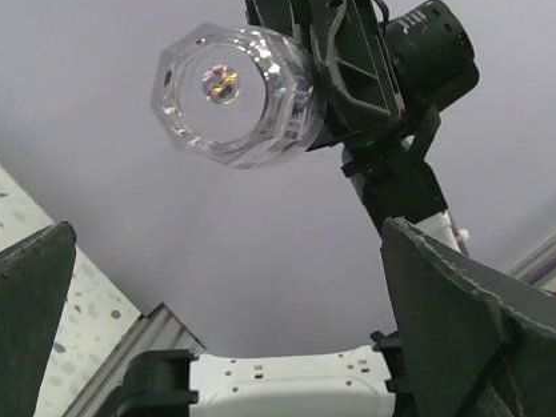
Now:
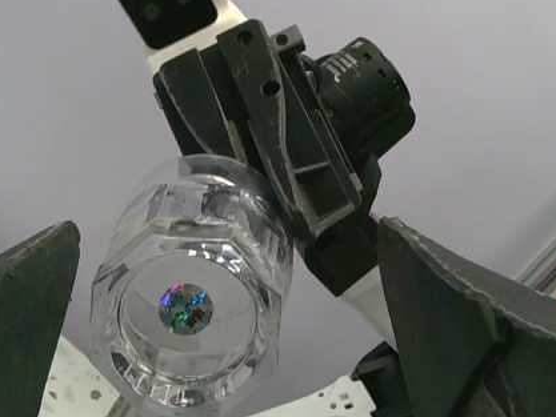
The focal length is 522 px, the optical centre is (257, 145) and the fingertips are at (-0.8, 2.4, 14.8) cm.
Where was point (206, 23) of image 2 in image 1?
out of view
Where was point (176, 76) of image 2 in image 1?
out of view
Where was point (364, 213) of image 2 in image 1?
[419, 158]
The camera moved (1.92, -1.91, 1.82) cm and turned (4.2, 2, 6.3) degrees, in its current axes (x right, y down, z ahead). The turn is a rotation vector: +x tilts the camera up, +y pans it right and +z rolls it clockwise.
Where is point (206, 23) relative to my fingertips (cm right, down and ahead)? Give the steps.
In image 1: out of view, so can't triangulate
Estimated depth: about 27.2 cm
Right of the camera = (x - centre x) * depth / focal length = (206 - 257) * 27.2 / 522 = -2.7 cm
Down from the camera = (y - centre y) * depth / focal length = (23 - 145) * 27.2 / 522 = -6.4 cm
From the fingertips = (right, down, depth) - fingertips = (-2.7, -6.4, 27.2) - (-0.8, 2.4, 14.8) = (-1.9, -8.8, 12.4) cm
Between the fingers? no
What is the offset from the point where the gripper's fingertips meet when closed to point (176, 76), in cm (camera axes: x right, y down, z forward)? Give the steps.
In image 1: out of view, so can't triangulate
Estimated depth: about 24.2 cm
Right of the camera = (x - centre x) * depth / focal length = (176 - 257) * 24.2 / 522 = -3.8 cm
Down from the camera = (y - centre y) * depth / focal length = (76 - 145) * 24.2 / 522 = -3.2 cm
From the fingertips = (right, down, depth) - fingertips = (-3.8, -3.2, 24.2) - (-0.8, 2.4, 14.8) = (-3.0, -5.6, 9.4) cm
Between the fingers? no
